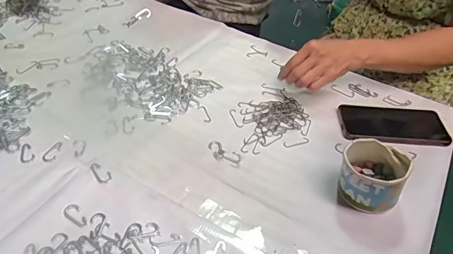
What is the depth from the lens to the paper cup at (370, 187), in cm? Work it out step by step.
Opposite edges: (339, 172), (411, 172)
Real span across the view ≈ 9.3 cm
Apparent span = 411 − 339 = 72 px
Focal length ≈ 390 px
Distance from the camera = focal length × real span ÷ apparent span = 390 × 9.3 ÷ 72 = 50.4 cm
